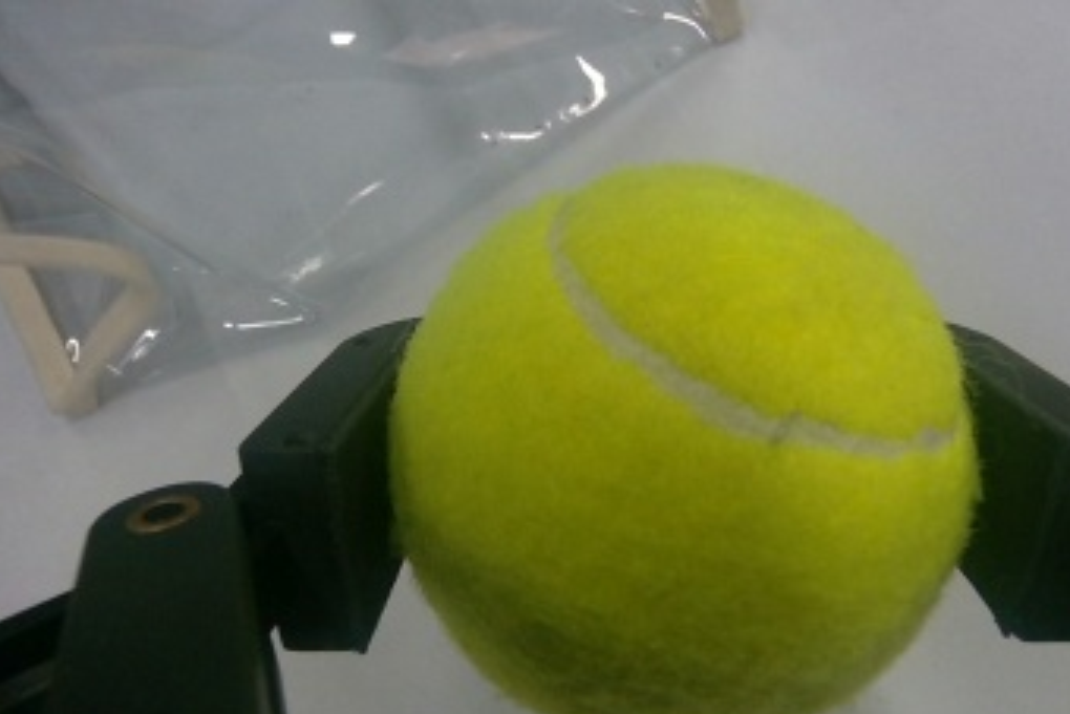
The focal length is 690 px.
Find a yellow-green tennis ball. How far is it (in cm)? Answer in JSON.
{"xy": [684, 448], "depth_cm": 6.3}
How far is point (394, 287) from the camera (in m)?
0.216
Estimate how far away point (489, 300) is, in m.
0.075
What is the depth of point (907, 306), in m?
0.077
